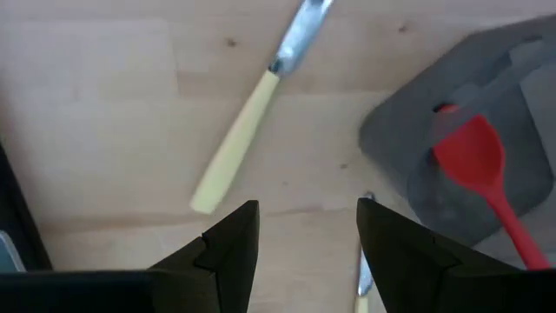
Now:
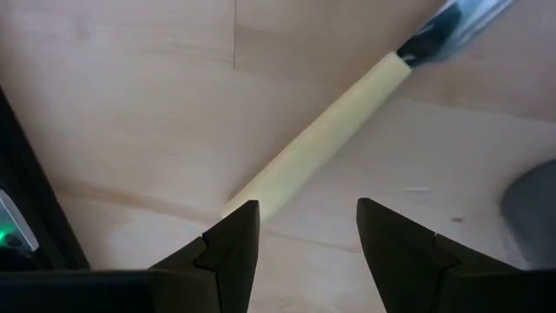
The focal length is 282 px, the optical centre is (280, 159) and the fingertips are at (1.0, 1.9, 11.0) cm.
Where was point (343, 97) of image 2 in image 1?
[248, 102]
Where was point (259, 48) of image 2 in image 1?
[192, 81]
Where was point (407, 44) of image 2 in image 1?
[273, 63]
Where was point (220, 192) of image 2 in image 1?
[182, 193]
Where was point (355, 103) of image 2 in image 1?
[255, 102]
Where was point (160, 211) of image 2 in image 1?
[138, 226]
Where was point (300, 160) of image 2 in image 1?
[232, 147]
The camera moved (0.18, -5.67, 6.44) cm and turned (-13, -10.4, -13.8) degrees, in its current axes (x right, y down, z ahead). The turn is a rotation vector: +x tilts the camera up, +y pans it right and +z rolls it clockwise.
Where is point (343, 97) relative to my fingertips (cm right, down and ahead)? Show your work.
Match in image 1: (248, 102)
Lens distortion: small
Corrected for the turn = (248, 102) rotated by (13, 10.4, 13.8) degrees = (322, 31)
Shift in y = 31 − 97 = -66 px
Pixels from centre = 31 − 159 = -128 px
Depth = (focal length × move down − pixels from centre × move ahead) ÷ shift = (282 × (-5.67) − (-128) × 6.44) ÷ (-66) = (-1598.94 − (-824.32)) ÷ (-66) = -774.62 ÷ (-66) = 11.7 cm
Right of the camera = (x − centre x) × depth ÷ focal length = (343 − 280) × 11.7 ÷ 282 = 2.6 cm
Down from the camera = (y − centre y) × depth ÷ focal length = (97 − 159) × 11.7 ÷ 282 = -2.6 cm
From the fingertips = (right, down, depth) − fingertips = (2.6, -2.6, 11.7) − (1.0, 1.9, 11.0) = (1.6, -4.5, 0.7) cm
Between the fingers? no
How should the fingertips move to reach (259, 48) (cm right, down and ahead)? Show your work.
Match in image 1: (192, 81)
Lens distortion: small
Corrected for the turn = (192, 81) rotated by (13, 10.4, 13.8) degrees = (270, -4)
Shift in y = -4 − 48 = -52 px
Pixels from centre = -4 − 159 = -163 px
Depth = (focal length × move down − pixels from centre × move ahead) ÷ shift = (282 × (-5.67) − (-163) × 6.44) ÷ (-52) = (-1598.94 − (-1049.72)) ÷ (-52) = -549.22 ÷ (-52) = 10.6 cm
Right of the camera = (x − centre x) × depth ÷ focal length = (259 − 280) × 10.6 ÷ 282 = -0.8 cm
Down from the camera = (y − centre y) × depth ÷ focal length = (48 − 159) × 10.6 ÷ 282 = -4.2 cm
From the fingertips = (right, down, depth) − fingertips = (-0.8, -4.2, 10.6) − (1.0, 1.9, 11.0) = (-1.8, -6.1, -0.4) cm
Between the fingers? no
